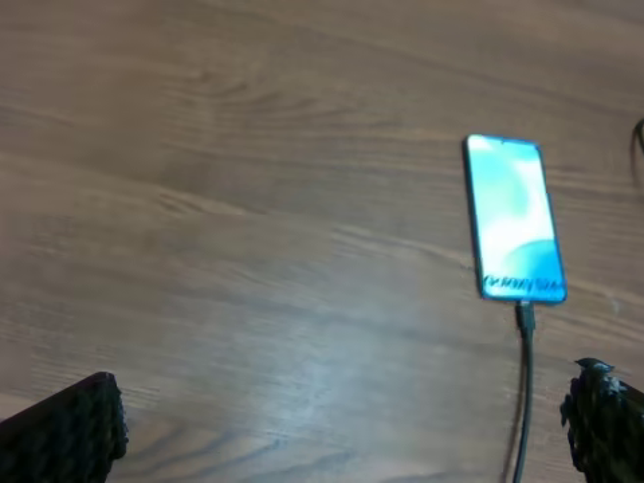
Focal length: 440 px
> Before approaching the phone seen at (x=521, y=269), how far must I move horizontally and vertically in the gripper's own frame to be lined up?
155 millimetres to the right, 105 millimetres down
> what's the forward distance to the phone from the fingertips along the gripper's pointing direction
around 242 millimetres
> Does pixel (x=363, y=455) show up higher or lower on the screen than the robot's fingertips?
lower
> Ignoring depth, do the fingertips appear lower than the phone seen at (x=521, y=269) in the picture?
yes
